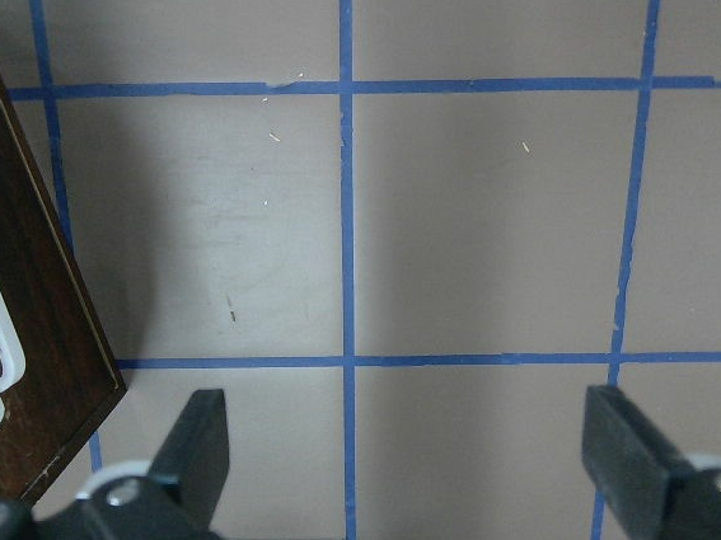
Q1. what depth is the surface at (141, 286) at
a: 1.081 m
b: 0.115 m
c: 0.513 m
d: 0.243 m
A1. c

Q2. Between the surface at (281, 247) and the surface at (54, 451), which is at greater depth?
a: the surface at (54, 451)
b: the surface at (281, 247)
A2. b

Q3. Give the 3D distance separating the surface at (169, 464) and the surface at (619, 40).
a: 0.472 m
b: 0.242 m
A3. a

